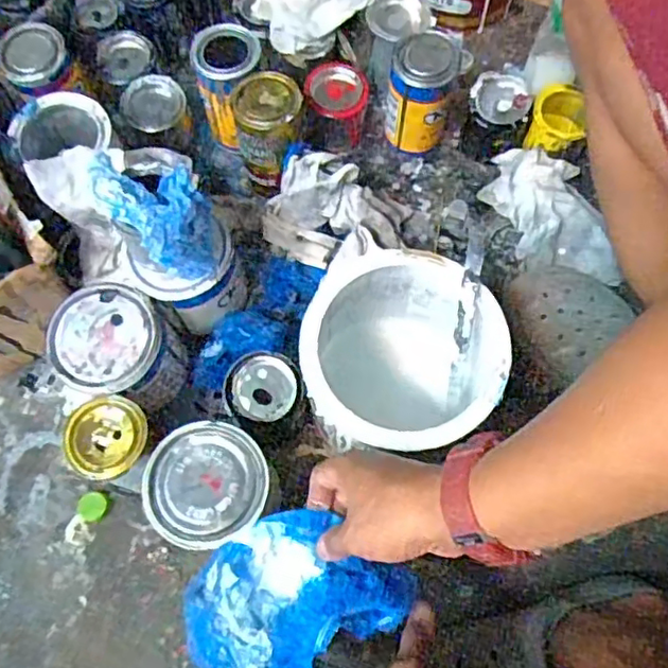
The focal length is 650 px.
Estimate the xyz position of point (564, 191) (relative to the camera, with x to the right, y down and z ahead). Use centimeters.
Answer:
(26.1, -16.1, 73.2)

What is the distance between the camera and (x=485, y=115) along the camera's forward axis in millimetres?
738

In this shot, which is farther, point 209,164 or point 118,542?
point 209,164

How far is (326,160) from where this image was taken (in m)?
0.69

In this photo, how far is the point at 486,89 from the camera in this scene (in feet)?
2.45

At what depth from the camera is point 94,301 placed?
59.3 centimetres

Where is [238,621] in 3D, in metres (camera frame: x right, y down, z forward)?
(-0.072, 0.215, 0.483)

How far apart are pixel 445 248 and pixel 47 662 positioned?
600mm

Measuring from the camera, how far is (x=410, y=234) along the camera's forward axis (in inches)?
30.09

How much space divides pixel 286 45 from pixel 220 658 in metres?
0.64

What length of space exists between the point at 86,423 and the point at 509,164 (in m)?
0.54

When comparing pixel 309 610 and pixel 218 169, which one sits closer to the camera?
pixel 309 610

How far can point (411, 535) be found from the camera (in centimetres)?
40.1

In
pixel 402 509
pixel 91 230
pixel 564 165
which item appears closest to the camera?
pixel 402 509

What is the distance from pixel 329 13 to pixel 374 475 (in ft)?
1.89

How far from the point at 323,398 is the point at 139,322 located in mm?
198

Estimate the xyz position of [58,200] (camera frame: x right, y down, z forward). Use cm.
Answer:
(-26.7, -12.9, 63.0)

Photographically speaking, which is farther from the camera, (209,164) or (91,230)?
(209,164)

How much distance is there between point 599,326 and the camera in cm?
66.8

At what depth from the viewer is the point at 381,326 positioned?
67.9cm

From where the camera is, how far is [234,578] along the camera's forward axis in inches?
19.42

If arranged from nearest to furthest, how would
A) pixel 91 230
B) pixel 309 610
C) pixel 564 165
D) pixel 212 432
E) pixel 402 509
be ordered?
1. pixel 402 509
2. pixel 309 610
3. pixel 212 432
4. pixel 91 230
5. pixel 564 165

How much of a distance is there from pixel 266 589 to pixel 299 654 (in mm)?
57
